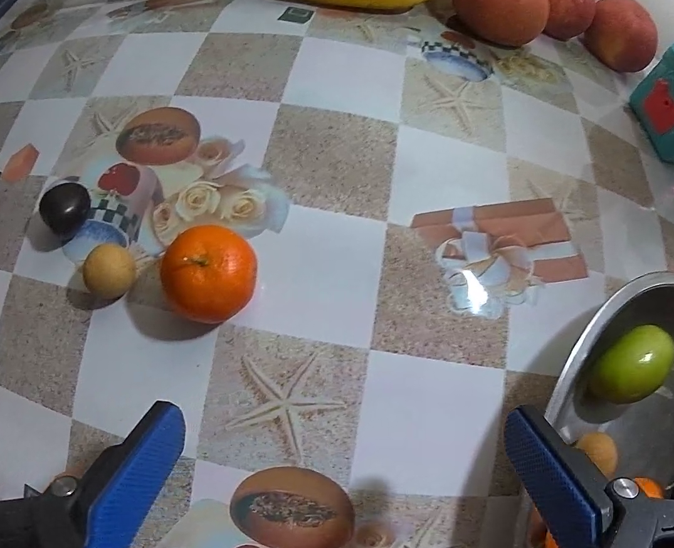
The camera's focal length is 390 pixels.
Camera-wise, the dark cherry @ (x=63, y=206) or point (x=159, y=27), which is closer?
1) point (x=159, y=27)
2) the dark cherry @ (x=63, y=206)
2
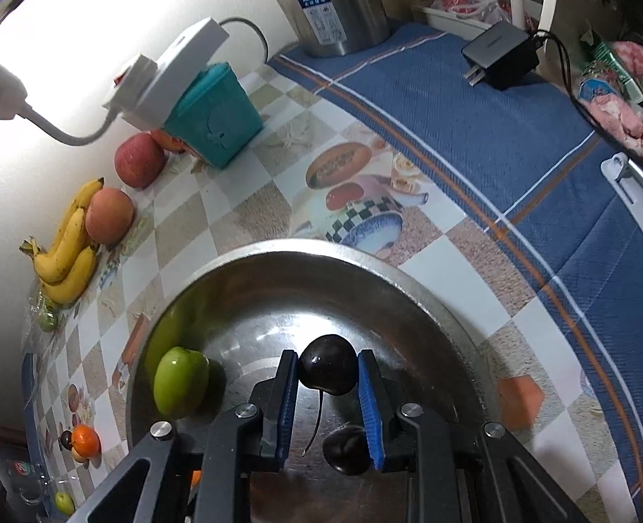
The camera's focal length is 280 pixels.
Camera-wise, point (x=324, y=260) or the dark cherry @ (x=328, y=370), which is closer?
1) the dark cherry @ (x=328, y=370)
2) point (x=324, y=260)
1
